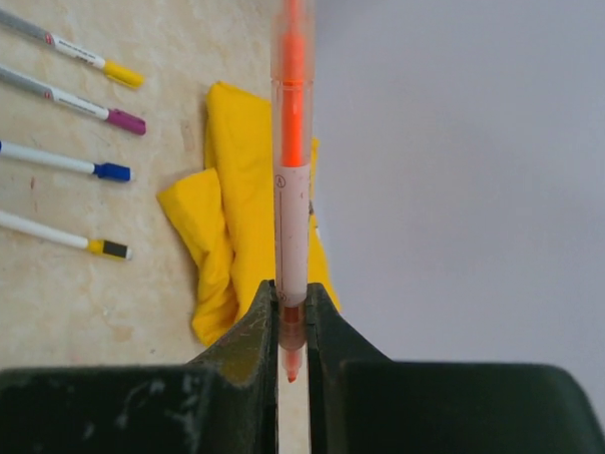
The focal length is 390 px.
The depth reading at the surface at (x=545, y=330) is 60 centimeters.
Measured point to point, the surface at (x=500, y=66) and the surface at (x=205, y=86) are 45 centimeters apart.
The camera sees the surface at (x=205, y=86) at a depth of 48 centimeters.
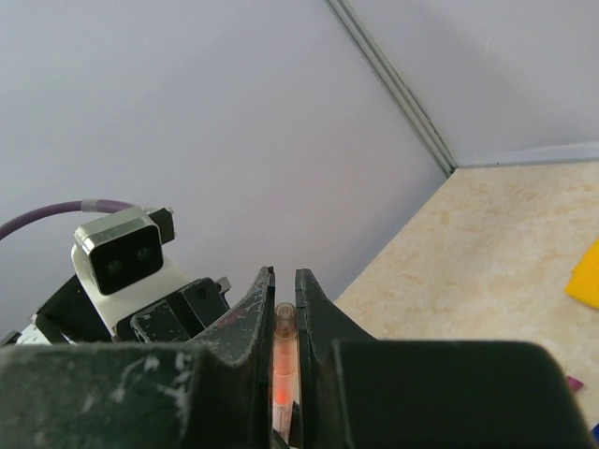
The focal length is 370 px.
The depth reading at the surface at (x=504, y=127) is 76 centimeters.
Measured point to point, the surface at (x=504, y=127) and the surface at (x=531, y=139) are 6 centimeters apart.
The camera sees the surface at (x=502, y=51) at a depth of 65 centimeters.
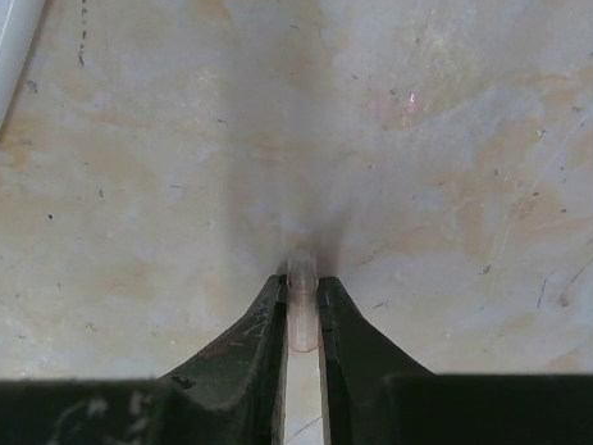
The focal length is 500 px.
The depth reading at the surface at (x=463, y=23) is 11 centimeters.
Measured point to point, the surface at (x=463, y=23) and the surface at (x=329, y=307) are 7 centimeters apart.
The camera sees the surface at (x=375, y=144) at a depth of 13 centimeters.
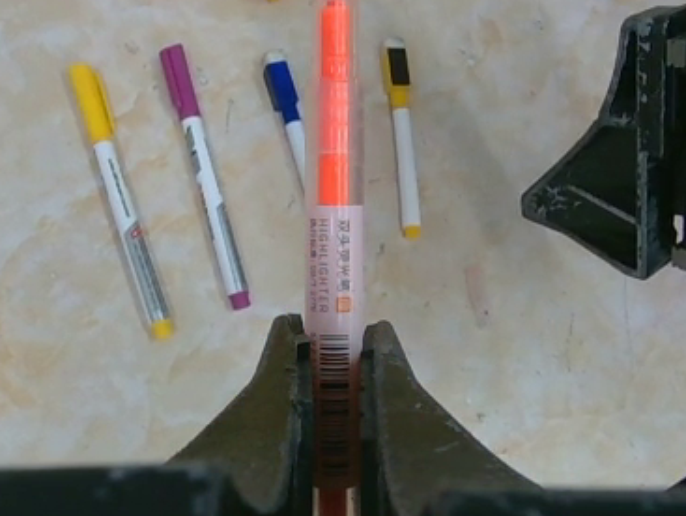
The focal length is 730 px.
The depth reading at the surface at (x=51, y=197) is 35 centimeters.
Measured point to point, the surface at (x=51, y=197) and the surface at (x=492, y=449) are 26 centimeters apart.
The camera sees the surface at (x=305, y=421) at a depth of 9 centimeters.
